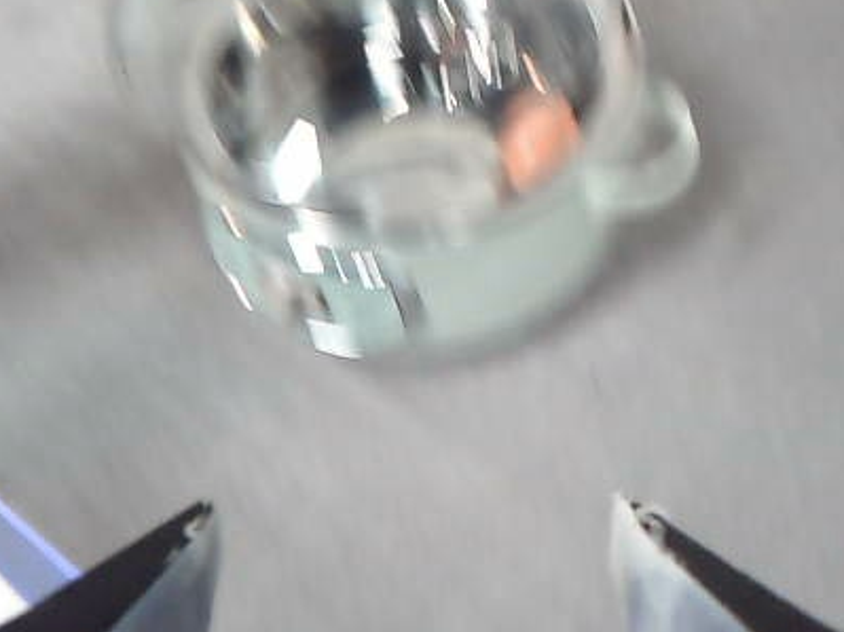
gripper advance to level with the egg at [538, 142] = 41.5 cm
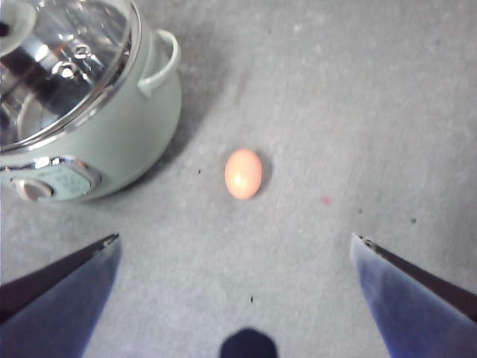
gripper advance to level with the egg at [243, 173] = 23.0 cm
